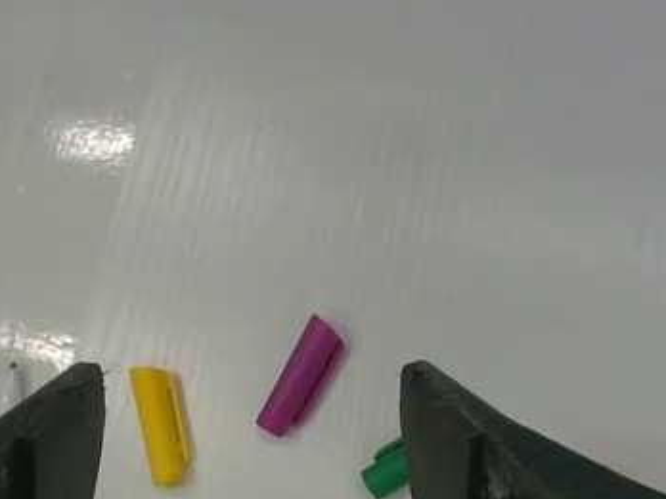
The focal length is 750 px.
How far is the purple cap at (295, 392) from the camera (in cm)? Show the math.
True span ≈ 4.0 cm
Endpoints: (274, 434), (330, 328)
Span in the image = sqrt((330 - 274)^2 + (434 - 328)^2) = 120 px
Depth = focal length * true span / span in the image = 750 * 4.0 / 120 = 25.0 cm
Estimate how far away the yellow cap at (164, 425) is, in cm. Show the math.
True span ≈ 4.1 cm
Endpoints: (151, 367), (177, 483)
Span in the image = sqrt((177 - 151)^2 + (483 - 367)^2) = 119 px
Depth = focal length * true span / span in the image = 750 * 4.1 / 119 = 25.8 cm
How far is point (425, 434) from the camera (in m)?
0.127
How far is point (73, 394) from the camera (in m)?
0.127
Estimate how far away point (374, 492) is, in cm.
23.8
